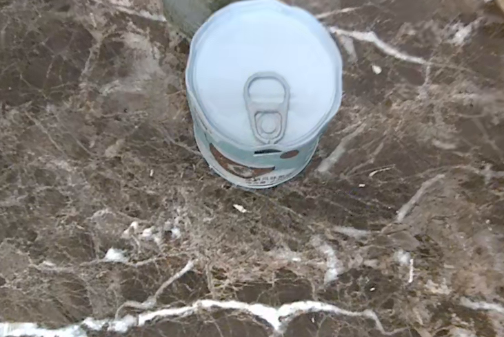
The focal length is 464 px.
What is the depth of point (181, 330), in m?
0.239
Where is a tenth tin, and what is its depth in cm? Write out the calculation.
Position in the image: (263, 94)
Edges: (186, 93), (340, 93)
Size in pixels = 340 - 186 = 154 px
Actual size ≈ 7.2 cm
Depth = focal length × actual size / size in pixels = 464 × 7.2 / 154 = 21.7 cm
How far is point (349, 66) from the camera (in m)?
0.297
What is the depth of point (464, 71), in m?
0.309
